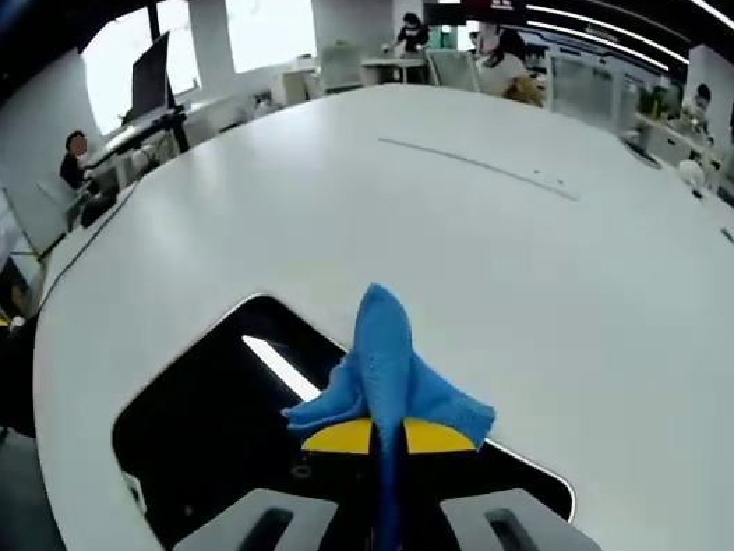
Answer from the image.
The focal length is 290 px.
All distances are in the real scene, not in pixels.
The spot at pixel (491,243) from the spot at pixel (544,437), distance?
The straight-line distance between the spot at pixel (491,243) and the spot at pixel (544,437) is 15.2 cm.

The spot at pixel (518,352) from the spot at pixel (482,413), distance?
The straight-line distance between the spot at pixel (518,352) and the spot at pixel (482,413) is 5.7 cm.

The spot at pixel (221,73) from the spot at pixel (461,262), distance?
The straight-line distance between the spot at pixel (221,73) and the spot at pixel (461,262) is 523.3 cm.

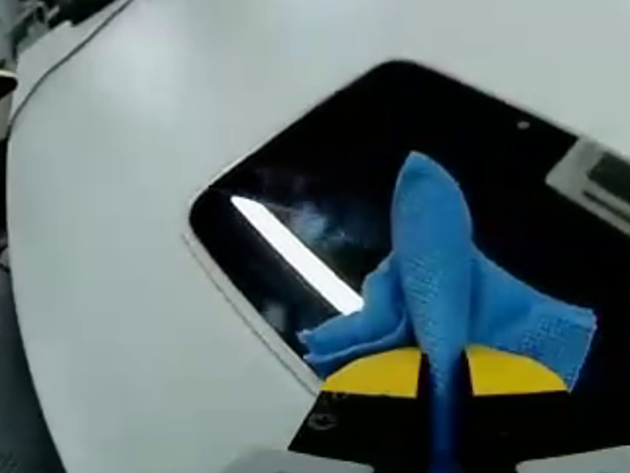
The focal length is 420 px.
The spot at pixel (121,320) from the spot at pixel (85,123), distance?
The straight-line distance between the spot at pixel (121,320) and the spot at pixel (85,123) is 19.2 cm.

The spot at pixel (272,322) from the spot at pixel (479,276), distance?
The straight-line distance between the spot at pixel (272,322) and the spot at pixel (479,276) is 7.7 cm.

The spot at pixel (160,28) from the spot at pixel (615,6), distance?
The straight-line distance between the spot at pixel (160,28) and the spot at pixel (615,6) is 43.0 cm.

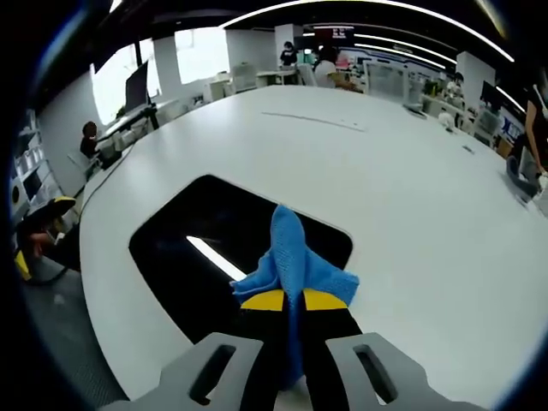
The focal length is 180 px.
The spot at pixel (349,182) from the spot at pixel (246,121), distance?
The straight-line distance between the spot at pixel (349,182) and the spot at pixel (246,121) is 34.2 cm.

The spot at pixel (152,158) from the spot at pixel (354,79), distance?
The straight-line distance between the spot at pixel (152,158) and the spot at pixel (354,79) is 265.1 cm.

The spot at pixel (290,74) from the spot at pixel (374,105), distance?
The straight-line distance between the spot at pixel (290,74) and the spot at pixel (374,105) is 353.2 cm.

